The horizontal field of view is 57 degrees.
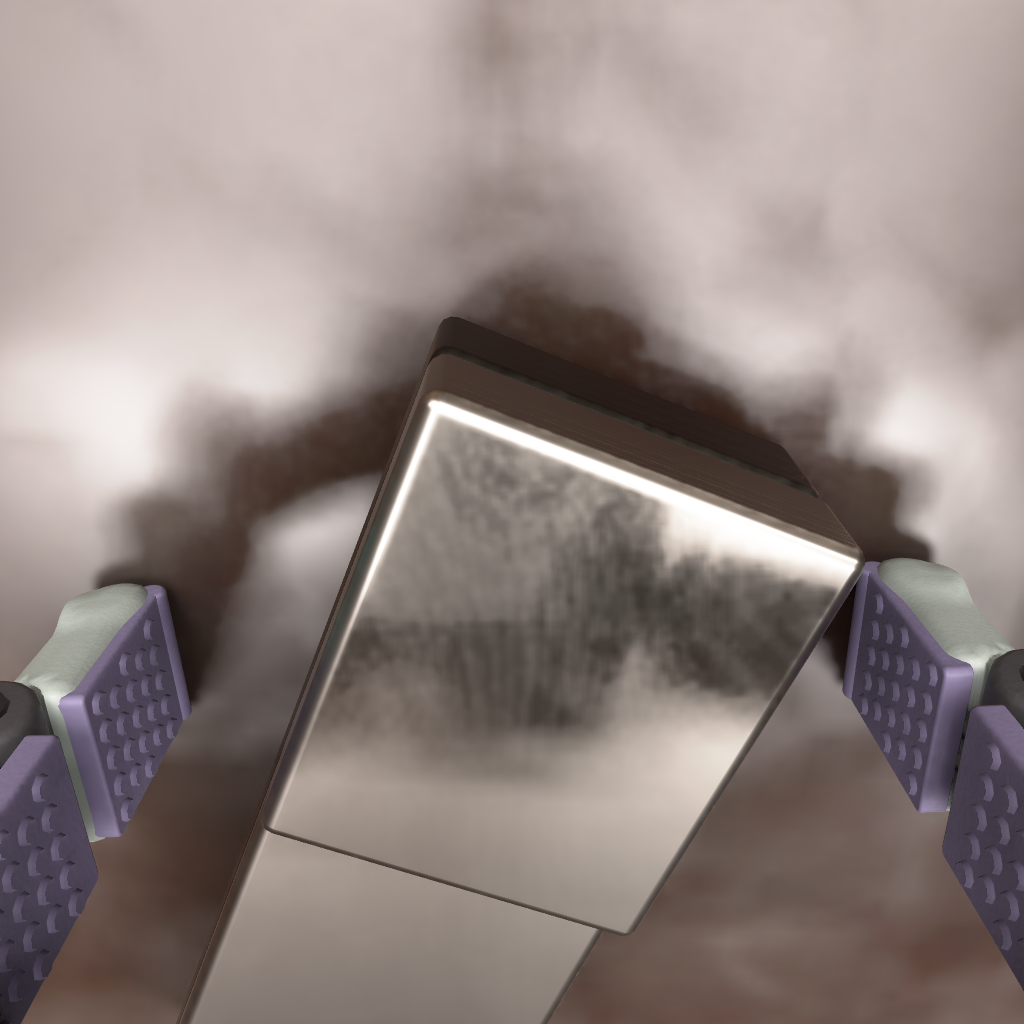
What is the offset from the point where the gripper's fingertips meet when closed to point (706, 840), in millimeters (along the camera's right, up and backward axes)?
(32, -35, -20)

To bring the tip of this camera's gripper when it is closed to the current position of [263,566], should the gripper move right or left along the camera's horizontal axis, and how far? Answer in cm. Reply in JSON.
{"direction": "left", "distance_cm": 3.6}

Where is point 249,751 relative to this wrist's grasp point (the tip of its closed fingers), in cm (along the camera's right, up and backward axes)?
(-4.2, -1.8, -1.2)

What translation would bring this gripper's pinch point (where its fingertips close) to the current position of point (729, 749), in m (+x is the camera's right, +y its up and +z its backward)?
(0.025, -0.007, 0.030)

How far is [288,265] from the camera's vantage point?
0.119 meters

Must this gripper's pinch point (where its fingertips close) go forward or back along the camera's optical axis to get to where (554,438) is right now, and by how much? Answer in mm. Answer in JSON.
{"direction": "back", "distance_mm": 45}

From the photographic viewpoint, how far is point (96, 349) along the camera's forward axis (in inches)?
4.86

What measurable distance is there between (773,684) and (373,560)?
4.6 centimetres

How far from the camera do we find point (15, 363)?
12.4cm

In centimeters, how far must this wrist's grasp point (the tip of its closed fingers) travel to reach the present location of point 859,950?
9.1

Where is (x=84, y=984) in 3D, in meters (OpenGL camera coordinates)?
(-0.078, -0.086, -0.172)

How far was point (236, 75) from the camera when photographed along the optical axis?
0.110 m

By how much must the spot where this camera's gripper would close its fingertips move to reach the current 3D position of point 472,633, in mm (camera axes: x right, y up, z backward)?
(-5, 7, 37)

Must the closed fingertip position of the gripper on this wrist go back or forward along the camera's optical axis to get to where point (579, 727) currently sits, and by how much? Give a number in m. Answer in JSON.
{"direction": "back", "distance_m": 0.031}

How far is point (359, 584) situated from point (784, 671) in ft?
0.155

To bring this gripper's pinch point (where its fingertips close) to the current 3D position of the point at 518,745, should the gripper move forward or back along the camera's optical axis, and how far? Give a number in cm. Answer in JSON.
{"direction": "back", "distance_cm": 3.0}

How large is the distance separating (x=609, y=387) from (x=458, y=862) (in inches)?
2.41

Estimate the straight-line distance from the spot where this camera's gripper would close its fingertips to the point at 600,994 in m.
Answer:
0.079

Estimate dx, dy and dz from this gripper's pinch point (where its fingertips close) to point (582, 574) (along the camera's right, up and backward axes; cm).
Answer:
(0.7, 1.3, 4.0)

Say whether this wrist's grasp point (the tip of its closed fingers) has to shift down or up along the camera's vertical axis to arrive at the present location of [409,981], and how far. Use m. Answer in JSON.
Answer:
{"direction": "down", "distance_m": 0.046}
